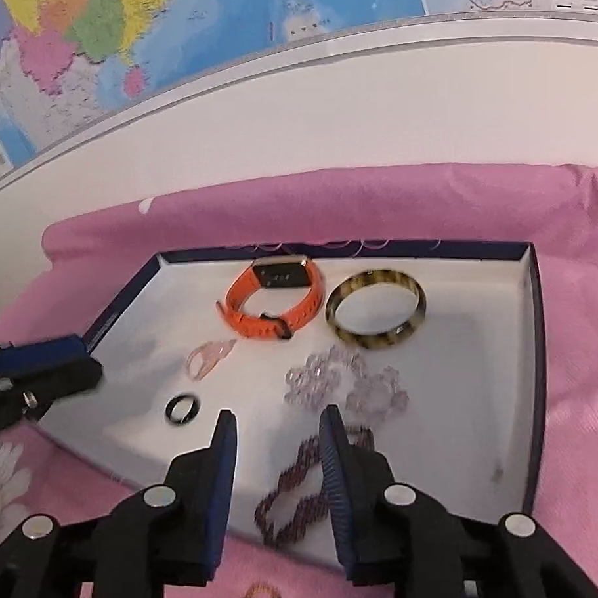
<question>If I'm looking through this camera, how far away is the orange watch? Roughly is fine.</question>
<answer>282 millimeters</answer>
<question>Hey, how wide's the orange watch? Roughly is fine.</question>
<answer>69 millimeters</answer>
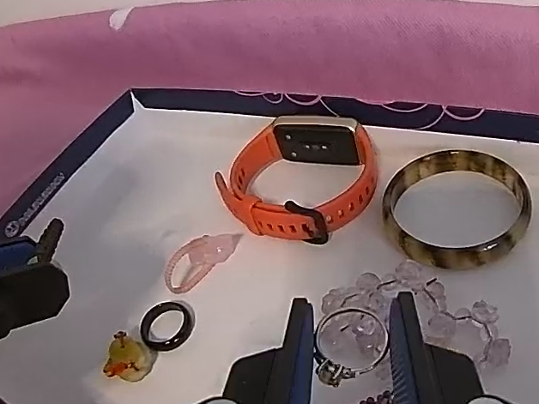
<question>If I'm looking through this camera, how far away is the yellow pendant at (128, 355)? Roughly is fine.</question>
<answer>179 millimeters</answer>
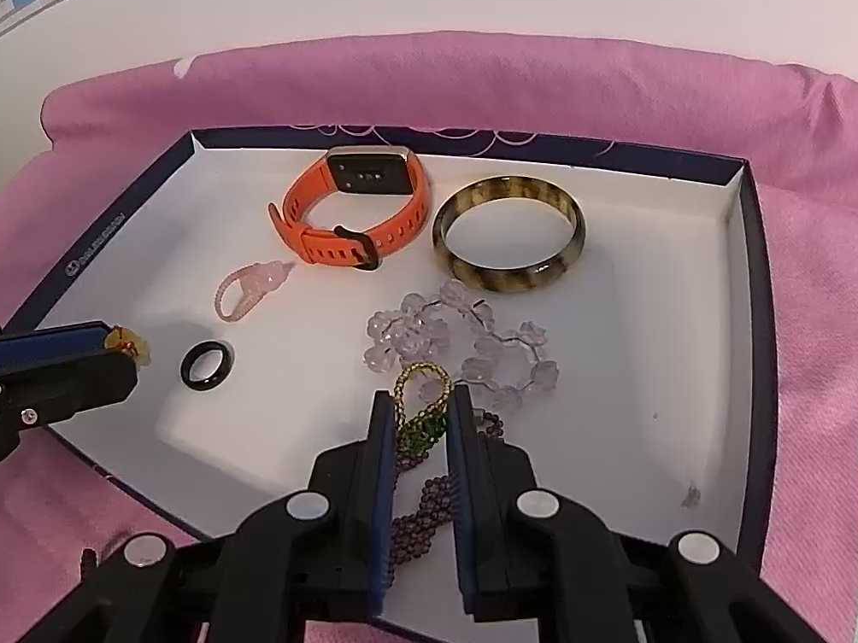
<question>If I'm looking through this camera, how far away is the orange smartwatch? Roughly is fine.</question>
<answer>242 millimeters</answer>
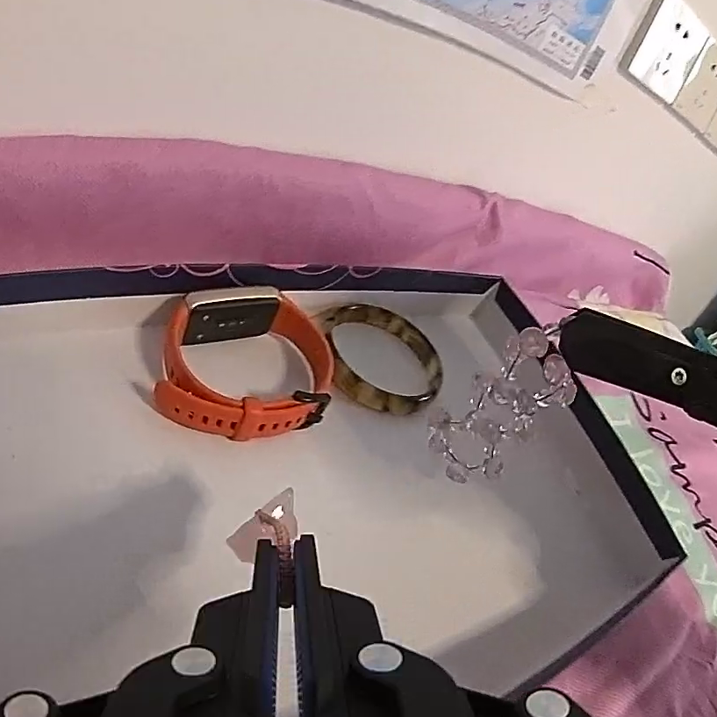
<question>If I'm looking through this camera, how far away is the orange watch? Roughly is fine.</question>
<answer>210 millimeters</answer>
